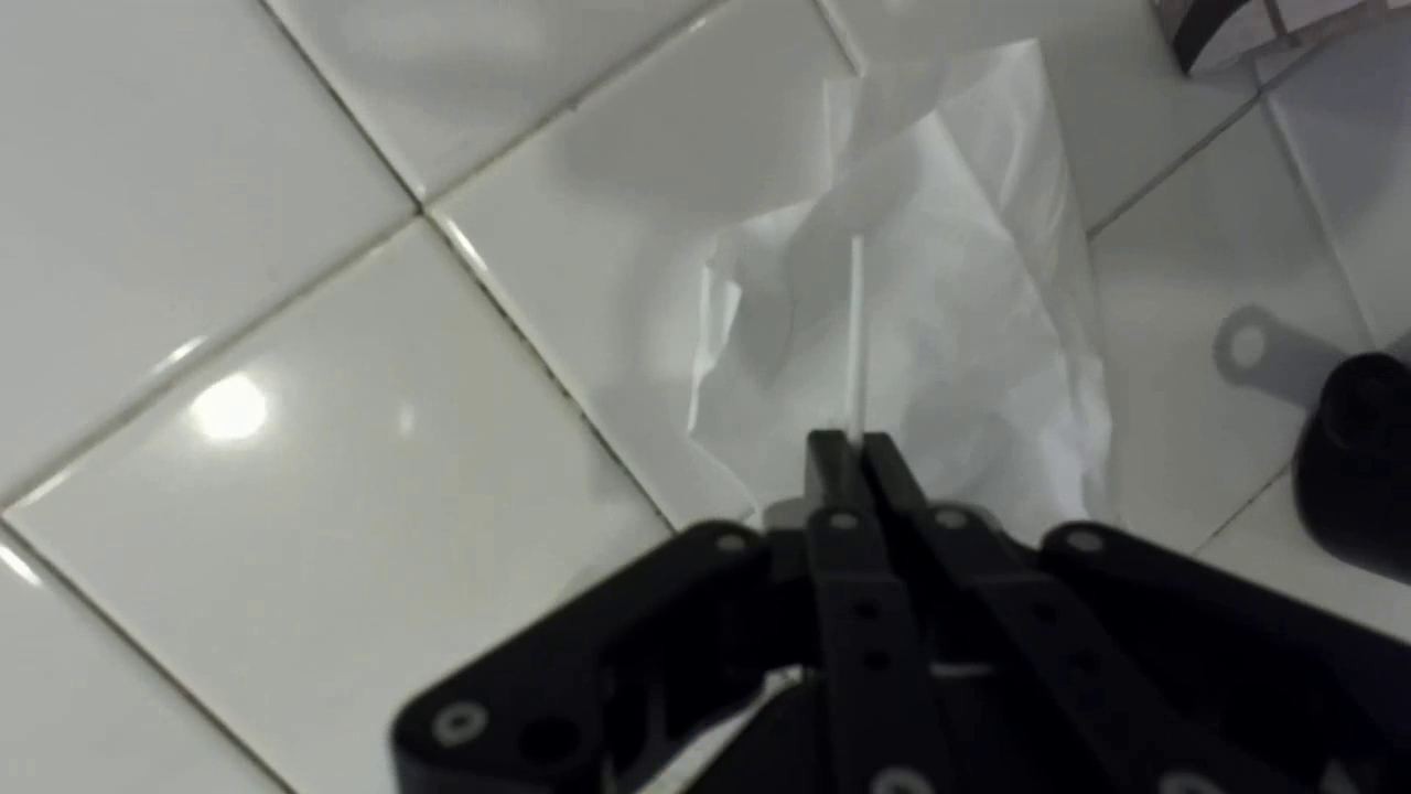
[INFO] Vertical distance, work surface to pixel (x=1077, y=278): 0.016 meters
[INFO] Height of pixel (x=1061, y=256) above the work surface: 0.017 meters
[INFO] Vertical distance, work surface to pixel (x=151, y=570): 0.000 meters
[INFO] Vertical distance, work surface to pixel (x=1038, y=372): 0.017 meters
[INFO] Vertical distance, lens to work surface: 0.202 meters
